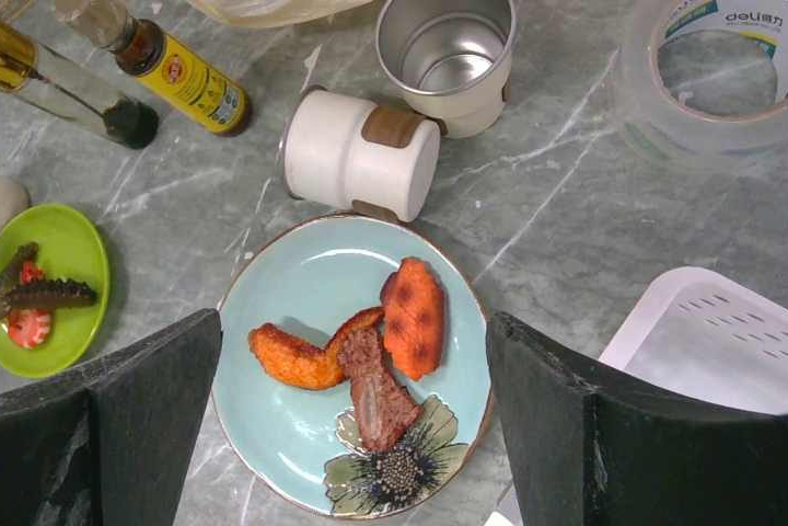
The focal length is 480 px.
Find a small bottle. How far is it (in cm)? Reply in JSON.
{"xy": [154, 59], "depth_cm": 29.3}
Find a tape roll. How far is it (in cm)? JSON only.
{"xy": [692, 141], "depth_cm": 25.4}
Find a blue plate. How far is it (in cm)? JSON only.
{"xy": [312, 278], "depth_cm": 34.1}
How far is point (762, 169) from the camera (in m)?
0.277
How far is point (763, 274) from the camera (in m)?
0.270
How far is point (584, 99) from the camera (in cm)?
31.2
